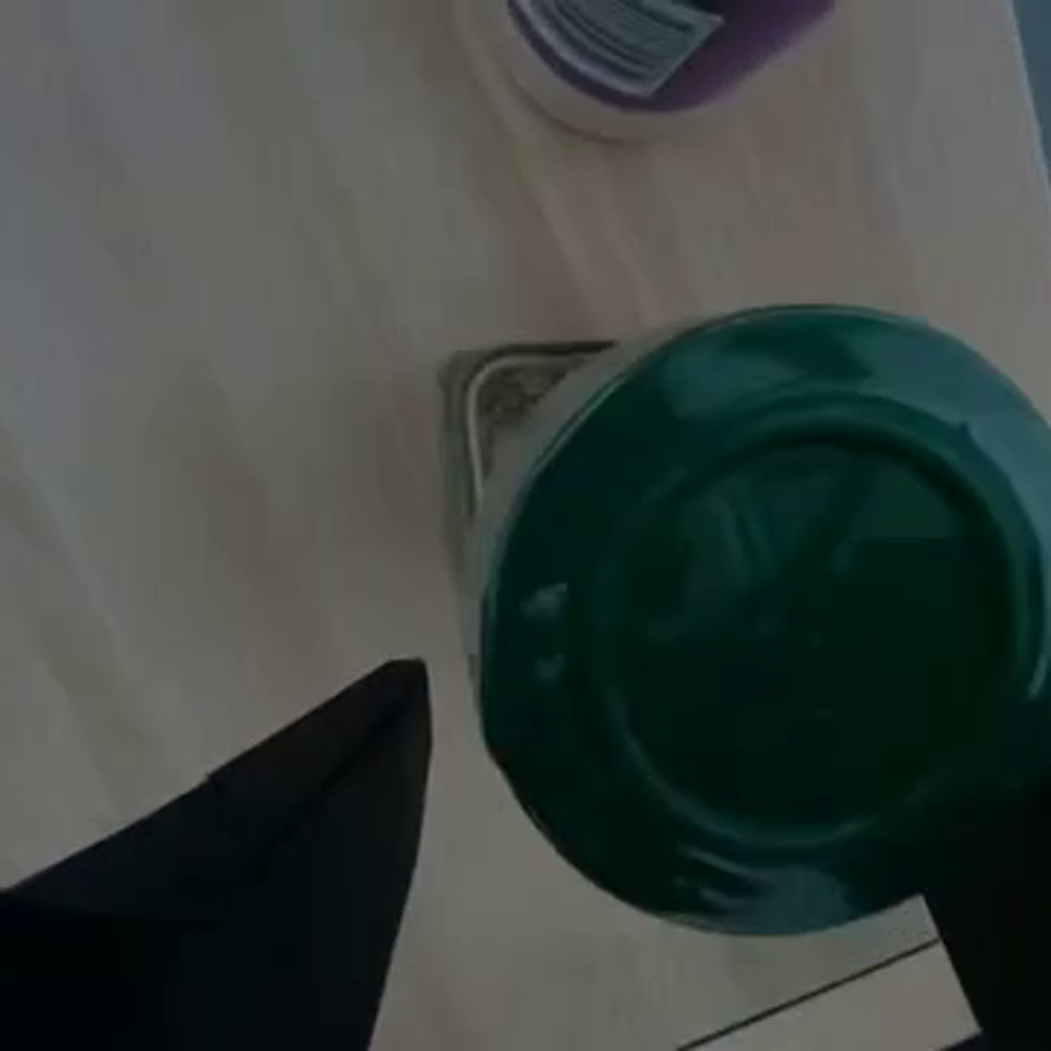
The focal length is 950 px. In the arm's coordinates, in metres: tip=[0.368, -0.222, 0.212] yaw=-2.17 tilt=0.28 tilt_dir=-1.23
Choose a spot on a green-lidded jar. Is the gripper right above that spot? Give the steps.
Green-lidded jar: pixel (775, 617)
Where the gripper would land: (654, 691)
Gap right in the picture ≈ -0.002 m
Gap up in the picture ≈ 0.018 m
Picture right, in the arm's axes = (cos(yaw), sin(yaw)) = (cos(-2.17), sin(-2.17)) = (-0.564, -0.826)
Picture up, in the arm's axes = (-sin(yaw), cos(yaw)) = (0.826, -0.564)
Move = gap right × picture right + gap up × picture up = -0.002 × (-0.564, -0.826) + 0.018 × (0.826, -0.564) = (0.016, -0.008) m
New position = tip + move = (0.368, -0.222) + (0.016, -0.008) = (0.384, -0.230) m
Distance to move = √(0.016² + (-0.008)²) = 0.018 m
Lined up (within 0.02 m)? 0.018 < 0.02, so yes
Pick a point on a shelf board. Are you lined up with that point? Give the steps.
Shelf board: pixel (33, 351)
Where the gripper would land: (654, 691)
Gap right in the picture ≈ -0.085 m
Gap up in the picture ≈ 0.041 m
Picture right, in the arm's axes = (cos(yaw), sin(yaw)) = (cos(-2.17), sin(-2.17)) = (-0.564, -0.826)
Picture up, in the arm's axes = (-sin(yaw), cos(yaw)) = (0.826, -0.564)
Move = gap right × picture right + gap up × picture up = -0.085 × (-0.564, -0.826) + 0.041 × (0.826, -0.564) = (0.082, 0.047) m
New position = tip + move = (0.368, -0.222) + (0.082, 0.047) = (0.450, -0.175) m
Distance to move = √(0.082² + 0.047²) = 0.095 m
Lined up (within 0.02 m)? 0.095 ≥ 0.02, so no
